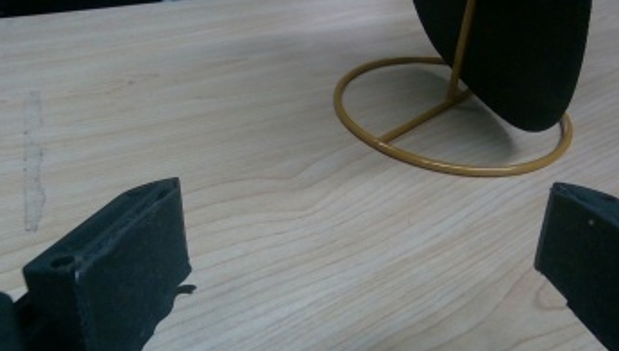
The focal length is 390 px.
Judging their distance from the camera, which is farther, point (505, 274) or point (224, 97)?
point (224, 97)

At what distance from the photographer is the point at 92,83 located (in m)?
0.297

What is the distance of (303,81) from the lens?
30.4 centimetres

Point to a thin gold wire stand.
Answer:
(449, 101)

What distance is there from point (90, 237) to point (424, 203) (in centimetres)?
16.0

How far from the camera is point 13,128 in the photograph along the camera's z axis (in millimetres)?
248

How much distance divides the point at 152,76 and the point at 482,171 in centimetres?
24.9

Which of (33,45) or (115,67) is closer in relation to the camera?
(115,67)

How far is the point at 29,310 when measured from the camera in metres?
0.062

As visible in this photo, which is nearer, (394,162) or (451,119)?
(394,162)

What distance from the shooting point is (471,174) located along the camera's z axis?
0.212 metres

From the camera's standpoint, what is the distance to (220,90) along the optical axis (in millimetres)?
289

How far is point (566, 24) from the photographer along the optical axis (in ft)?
0.545

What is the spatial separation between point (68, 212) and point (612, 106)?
359 mm

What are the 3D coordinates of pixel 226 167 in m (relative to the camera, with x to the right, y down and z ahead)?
(-0.046, -0.004, 0.217)

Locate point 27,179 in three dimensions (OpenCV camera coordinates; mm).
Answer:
(-147, 2, 208)

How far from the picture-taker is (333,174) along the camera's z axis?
0.699 ft

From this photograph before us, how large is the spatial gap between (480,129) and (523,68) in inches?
2.24
